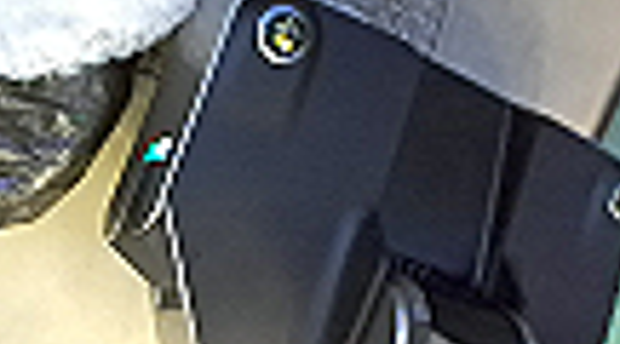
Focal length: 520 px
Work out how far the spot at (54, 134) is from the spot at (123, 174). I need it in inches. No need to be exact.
roughly 4 in
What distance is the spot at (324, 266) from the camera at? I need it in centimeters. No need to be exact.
roughly 51 cm
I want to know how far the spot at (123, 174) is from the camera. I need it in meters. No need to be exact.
roughly 0.58 m
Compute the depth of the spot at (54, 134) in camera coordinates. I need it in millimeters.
roughly 517 mm
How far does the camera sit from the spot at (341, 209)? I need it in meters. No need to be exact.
roughly 0.52 m
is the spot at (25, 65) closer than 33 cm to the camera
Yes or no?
no
